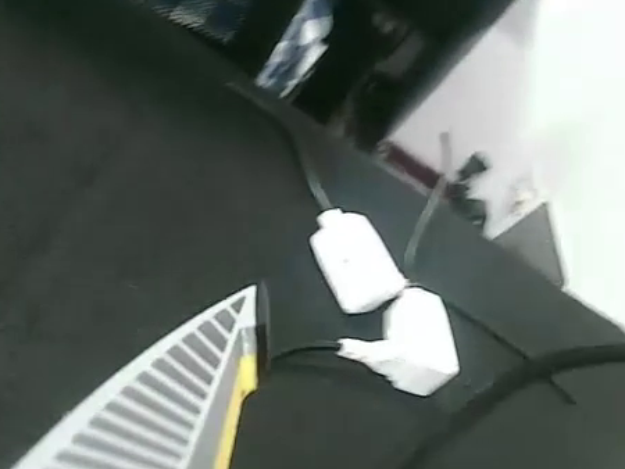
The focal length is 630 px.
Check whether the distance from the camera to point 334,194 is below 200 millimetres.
no
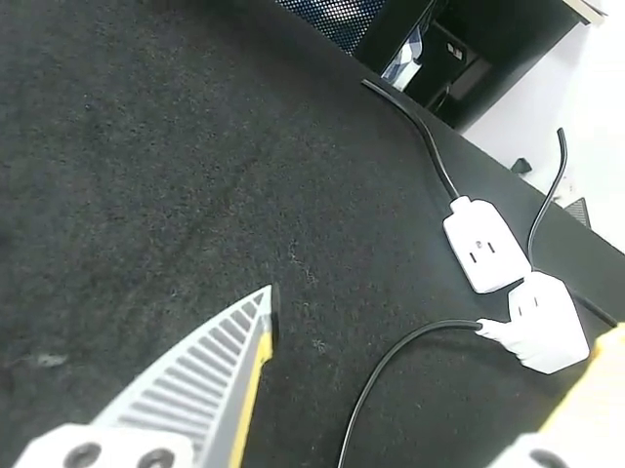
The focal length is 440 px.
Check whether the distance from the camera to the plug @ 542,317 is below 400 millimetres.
yes
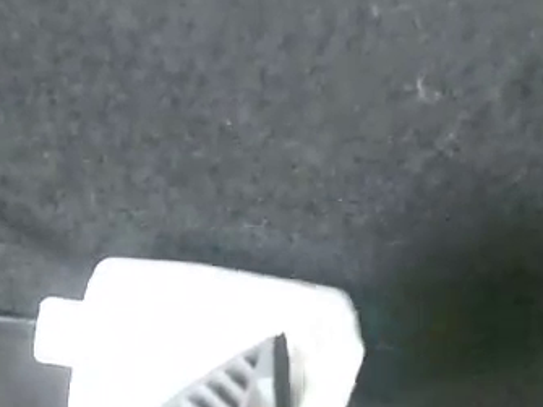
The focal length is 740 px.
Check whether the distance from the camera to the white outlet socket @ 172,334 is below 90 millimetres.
no
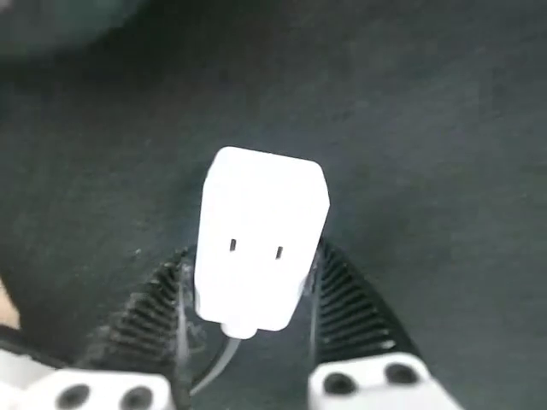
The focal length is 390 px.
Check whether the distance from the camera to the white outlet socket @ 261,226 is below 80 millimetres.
no
